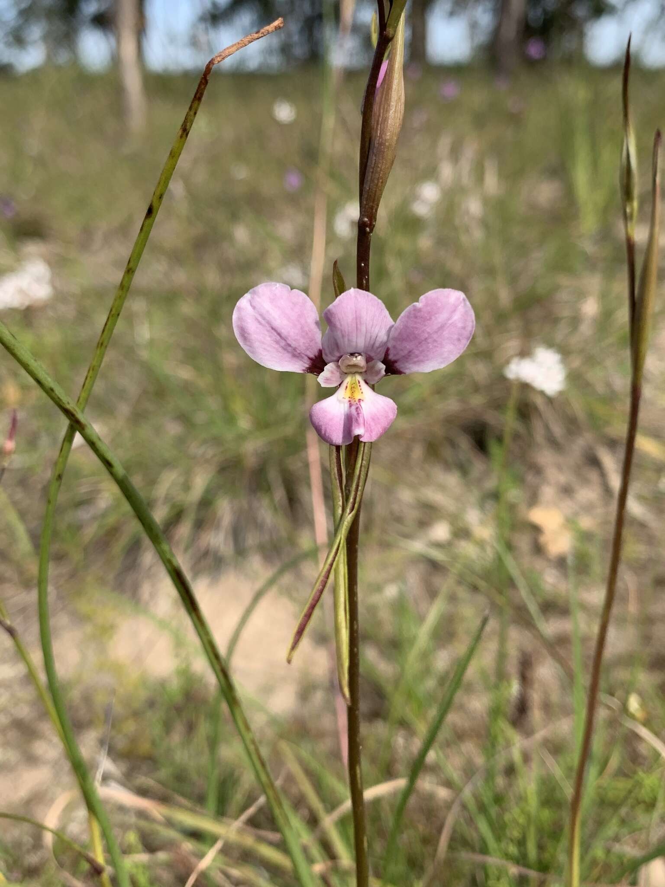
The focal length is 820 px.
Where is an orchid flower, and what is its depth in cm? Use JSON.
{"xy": [352, 348], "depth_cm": 13.5}
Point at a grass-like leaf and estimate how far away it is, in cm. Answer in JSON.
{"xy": [429, 742], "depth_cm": 16.5}
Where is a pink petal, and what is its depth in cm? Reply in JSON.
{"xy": [279, 328], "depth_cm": 13.0}
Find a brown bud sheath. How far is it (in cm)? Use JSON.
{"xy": [647, 272], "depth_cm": 14.6}
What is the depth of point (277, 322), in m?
0.129
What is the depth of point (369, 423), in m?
0.127
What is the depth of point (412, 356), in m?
0.133
